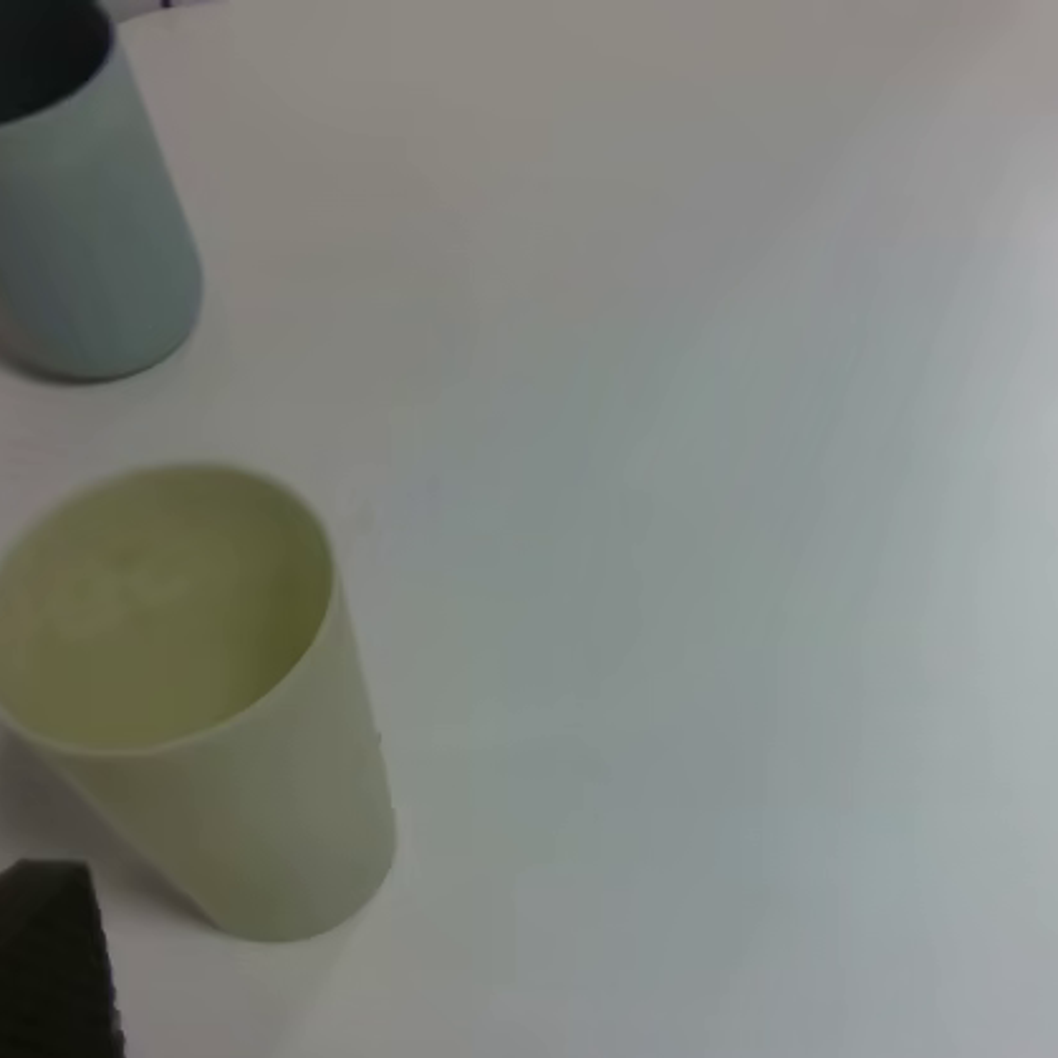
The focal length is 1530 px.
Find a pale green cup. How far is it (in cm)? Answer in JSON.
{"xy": [162, 632], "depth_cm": 36.5}
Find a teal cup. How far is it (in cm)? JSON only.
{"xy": [34, 150], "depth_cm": 42.3}
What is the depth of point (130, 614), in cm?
35.4
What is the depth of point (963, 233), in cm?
56.2
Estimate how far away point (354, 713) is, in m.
0.35
